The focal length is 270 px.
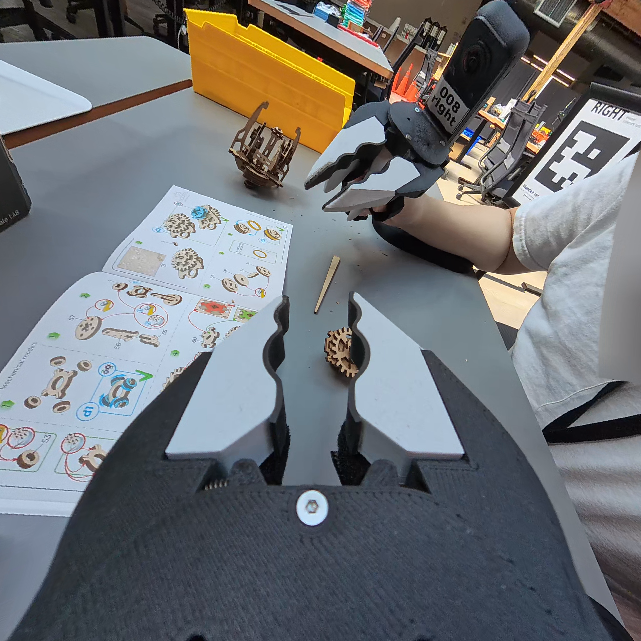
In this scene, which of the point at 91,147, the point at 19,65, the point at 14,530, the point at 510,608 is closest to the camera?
the point at 510,608

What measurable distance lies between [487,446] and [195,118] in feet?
1.876

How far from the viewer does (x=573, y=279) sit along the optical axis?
31.4 centimetres

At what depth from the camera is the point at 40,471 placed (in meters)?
0.131

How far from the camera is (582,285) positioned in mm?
301

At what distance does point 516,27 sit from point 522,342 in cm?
32.0

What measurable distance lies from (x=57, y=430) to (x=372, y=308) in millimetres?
174

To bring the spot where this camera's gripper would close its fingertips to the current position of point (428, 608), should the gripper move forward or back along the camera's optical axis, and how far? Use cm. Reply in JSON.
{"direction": "back", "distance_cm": 11.4}

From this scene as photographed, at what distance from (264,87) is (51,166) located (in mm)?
372

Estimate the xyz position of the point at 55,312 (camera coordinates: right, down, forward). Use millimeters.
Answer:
(-164, -5, 166)

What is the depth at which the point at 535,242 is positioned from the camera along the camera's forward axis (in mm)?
373

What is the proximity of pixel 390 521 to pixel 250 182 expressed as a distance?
0.402 metres

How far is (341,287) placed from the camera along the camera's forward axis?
12.05 inches

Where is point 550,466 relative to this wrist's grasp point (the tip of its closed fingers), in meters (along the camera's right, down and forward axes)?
(0.217, 0.152, 0.100)

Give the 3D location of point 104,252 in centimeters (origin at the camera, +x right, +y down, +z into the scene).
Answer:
(-17.9, -5.7, 22.3)

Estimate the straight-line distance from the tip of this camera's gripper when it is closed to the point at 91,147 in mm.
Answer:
344

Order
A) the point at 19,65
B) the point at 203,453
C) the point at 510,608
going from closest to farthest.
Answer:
1. the point at 510,608
2. the point at 203,453
3. the point at 19,65

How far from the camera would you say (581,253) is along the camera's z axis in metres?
0.313

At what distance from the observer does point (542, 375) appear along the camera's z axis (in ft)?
1.039

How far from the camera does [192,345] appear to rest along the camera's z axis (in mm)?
187

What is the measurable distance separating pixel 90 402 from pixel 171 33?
171.85 inches

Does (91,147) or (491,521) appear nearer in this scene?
(491,521)

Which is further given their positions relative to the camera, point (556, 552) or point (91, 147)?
point (91, 147)

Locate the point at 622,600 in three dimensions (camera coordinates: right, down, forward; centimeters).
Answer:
(27.1, 25.1, 24.2)

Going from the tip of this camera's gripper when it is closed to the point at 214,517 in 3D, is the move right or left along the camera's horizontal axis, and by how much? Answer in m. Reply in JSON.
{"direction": "left", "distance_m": 0.019}

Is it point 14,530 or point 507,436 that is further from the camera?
point 14,530

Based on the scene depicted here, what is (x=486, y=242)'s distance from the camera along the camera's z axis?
401mm
